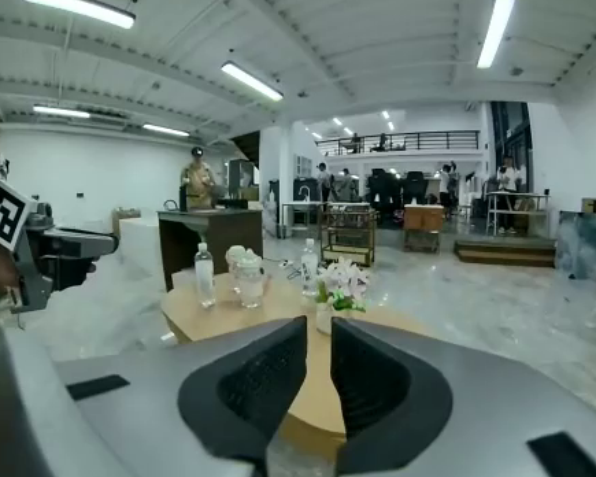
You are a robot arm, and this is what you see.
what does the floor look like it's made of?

Polished stone or tile, maybe marble

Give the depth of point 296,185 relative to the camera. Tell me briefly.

The camera is 448 cm from point 296,185.

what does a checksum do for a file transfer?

It lets you check that the received data matches what was sent, so corruption can be detected.

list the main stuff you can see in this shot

Gripper jaws, a low table with bottles and other items on it, a dark counter, a metal cart, several people, ceiling lights and an upper level with a railing.

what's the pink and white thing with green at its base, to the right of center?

It's a small bunch of flowers in a light-colored vase or pot.

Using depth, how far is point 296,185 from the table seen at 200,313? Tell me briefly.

It's about 406 cm.

